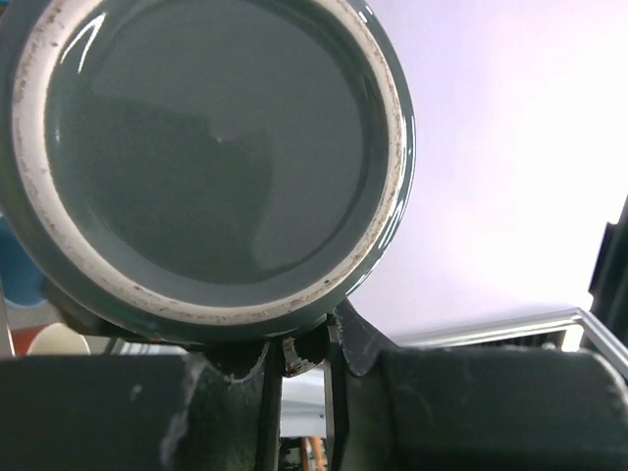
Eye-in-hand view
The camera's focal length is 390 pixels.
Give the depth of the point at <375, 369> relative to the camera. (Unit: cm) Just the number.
4.2

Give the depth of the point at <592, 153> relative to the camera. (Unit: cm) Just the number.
68.2

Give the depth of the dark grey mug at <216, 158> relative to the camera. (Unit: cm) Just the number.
7.2

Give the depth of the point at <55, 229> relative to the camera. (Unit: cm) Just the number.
6.6

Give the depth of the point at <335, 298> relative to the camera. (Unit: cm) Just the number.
8.3

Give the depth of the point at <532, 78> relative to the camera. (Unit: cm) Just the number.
61.3

